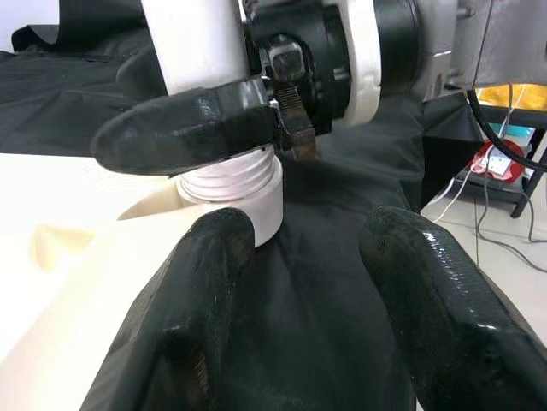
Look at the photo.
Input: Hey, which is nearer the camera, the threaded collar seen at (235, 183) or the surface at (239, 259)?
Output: the surface at (239, 259)
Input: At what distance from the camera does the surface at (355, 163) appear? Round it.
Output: about 22 centimetres
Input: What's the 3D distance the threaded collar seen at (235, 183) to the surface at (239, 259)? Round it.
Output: about 6 centimetres
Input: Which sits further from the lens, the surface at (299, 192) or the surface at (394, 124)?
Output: the surface at (394, 124)
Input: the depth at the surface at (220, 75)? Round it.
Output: about 12 centimetres
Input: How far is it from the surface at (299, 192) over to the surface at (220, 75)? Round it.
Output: about 10 centimetres
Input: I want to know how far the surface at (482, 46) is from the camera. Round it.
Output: about 13 centimetres
